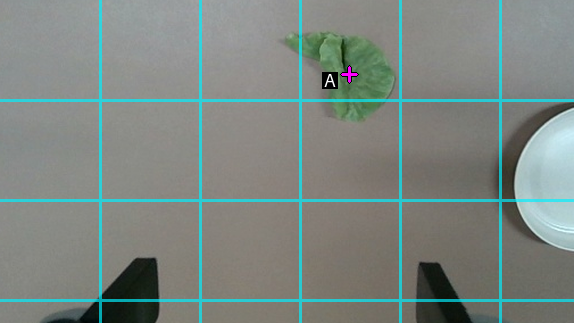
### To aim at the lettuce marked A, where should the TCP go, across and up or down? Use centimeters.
5.2 cm right; 8.2 cm up

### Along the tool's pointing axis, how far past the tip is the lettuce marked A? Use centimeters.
40.6 cm

